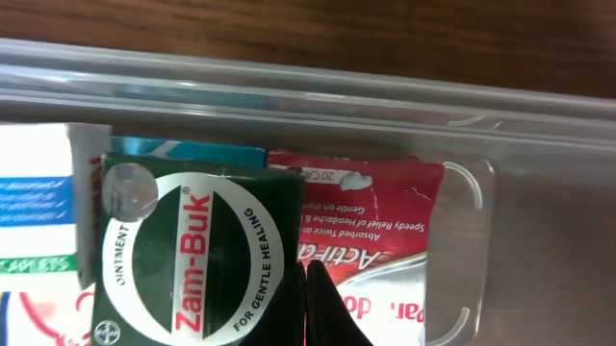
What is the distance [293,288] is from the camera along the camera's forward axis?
0.075m

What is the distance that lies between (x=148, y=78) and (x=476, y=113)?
0.538 ft

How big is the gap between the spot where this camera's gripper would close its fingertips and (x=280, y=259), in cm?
1.5

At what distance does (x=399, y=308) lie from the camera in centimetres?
12.1

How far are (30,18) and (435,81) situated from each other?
0.192 meters

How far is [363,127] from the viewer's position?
0.156 meters

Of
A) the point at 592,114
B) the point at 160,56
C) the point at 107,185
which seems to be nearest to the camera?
the point at 107,185

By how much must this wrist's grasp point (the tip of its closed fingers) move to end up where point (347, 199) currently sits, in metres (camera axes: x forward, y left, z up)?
(0.022, -0.016, 0.024)

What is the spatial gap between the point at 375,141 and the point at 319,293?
0.099 metres

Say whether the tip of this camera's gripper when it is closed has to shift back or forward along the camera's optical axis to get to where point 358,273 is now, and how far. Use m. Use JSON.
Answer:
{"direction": "forward", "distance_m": 0.024}

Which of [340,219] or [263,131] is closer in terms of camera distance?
[340,219]

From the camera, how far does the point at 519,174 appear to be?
0.547 ft

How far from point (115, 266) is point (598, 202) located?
23.7 centimetres

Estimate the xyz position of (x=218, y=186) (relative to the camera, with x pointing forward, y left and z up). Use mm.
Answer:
(104, 29, -5)

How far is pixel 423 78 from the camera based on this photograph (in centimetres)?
15.8

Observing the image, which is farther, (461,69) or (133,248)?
(461,69)

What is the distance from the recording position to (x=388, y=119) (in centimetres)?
15.7

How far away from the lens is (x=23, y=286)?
0.297 ft

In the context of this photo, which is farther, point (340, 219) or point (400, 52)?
point (400, 52)

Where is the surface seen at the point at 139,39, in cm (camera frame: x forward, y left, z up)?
(14.4, 7.7, 6.1)

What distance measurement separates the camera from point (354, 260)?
0.388 feet

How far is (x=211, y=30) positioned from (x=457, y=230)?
6.30 inches

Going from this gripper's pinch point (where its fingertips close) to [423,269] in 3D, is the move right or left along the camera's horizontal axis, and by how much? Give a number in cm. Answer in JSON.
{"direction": "right", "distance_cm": 4.6}

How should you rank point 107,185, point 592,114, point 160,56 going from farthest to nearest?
point 592,114
point 160,56
point 107,185

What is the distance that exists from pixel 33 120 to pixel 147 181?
0.088 meters

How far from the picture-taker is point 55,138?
8.8cm

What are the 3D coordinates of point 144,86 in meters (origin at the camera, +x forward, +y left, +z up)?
(0.147, 0.076, 0.041)
